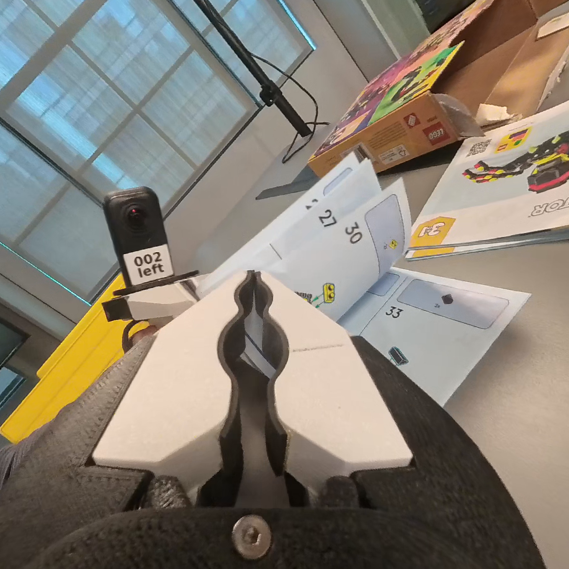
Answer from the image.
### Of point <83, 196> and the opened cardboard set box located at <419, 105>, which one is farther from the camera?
Point <83, 196>, by depth.

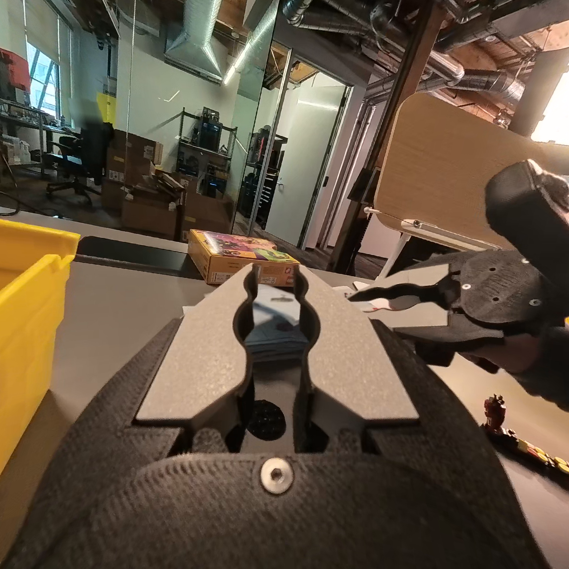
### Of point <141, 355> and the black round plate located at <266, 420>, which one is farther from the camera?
The black round plate located at <266, 420>, by depth.

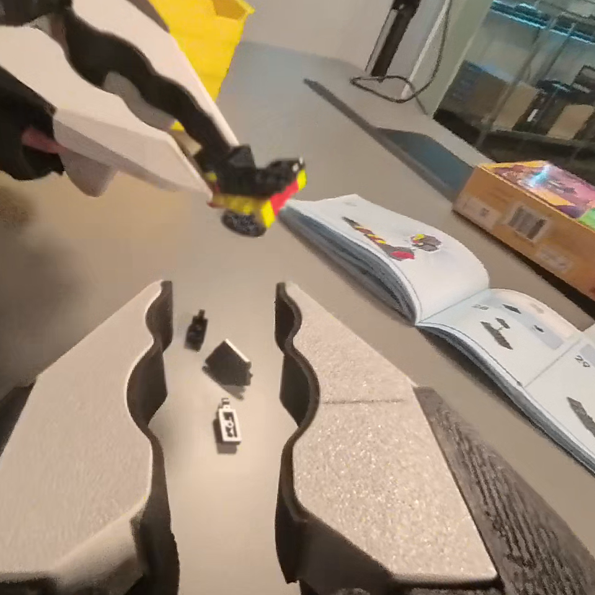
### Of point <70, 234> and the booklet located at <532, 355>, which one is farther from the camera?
The booklet located at <532, 355>, by depth.

